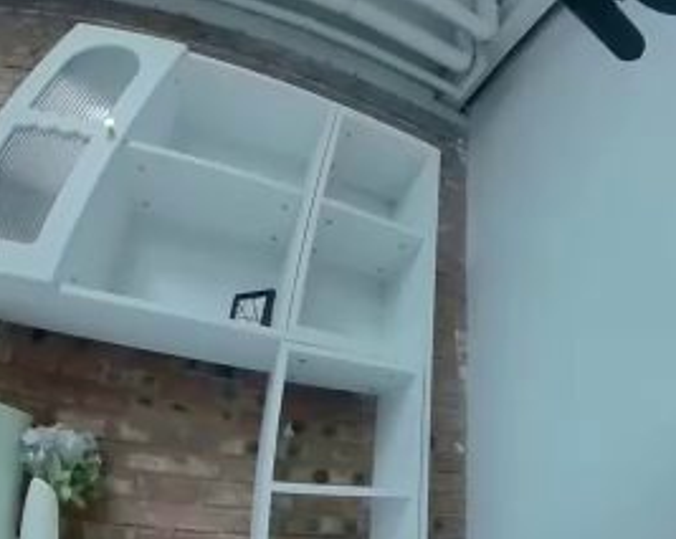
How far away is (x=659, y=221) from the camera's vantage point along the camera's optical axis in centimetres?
63.5

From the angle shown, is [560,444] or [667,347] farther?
[560,444]

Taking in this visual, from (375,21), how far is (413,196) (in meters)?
0.756

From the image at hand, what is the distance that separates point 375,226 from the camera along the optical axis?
911mm

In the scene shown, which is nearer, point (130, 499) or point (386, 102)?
point (130, 499)

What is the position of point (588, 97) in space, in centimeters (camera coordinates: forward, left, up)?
(98.5, -69.7, 56.0)

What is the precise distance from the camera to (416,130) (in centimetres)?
160.7

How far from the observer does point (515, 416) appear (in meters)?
0.848

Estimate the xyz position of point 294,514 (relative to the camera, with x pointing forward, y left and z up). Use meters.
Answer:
(0.792, 0.129, -0.562)

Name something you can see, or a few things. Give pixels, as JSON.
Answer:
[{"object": "vase", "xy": [39, 530]}]

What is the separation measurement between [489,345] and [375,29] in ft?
3.996

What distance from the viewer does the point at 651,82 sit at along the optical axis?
30.06 inches

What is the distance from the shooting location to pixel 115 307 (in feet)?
2.150

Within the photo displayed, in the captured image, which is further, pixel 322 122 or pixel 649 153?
pixel 322 122

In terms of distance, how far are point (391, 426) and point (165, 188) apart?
0.735m

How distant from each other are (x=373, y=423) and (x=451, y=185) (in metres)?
1.007

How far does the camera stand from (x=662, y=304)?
56.7 centimetres

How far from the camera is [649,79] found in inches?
30.49
